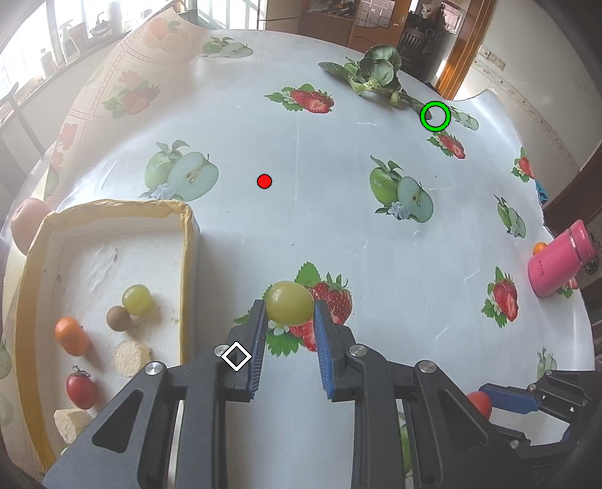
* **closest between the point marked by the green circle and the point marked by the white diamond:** The point marked by the white diamond.
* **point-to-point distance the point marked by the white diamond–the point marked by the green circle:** 48.7 cm.
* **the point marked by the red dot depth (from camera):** 22.7 cm.
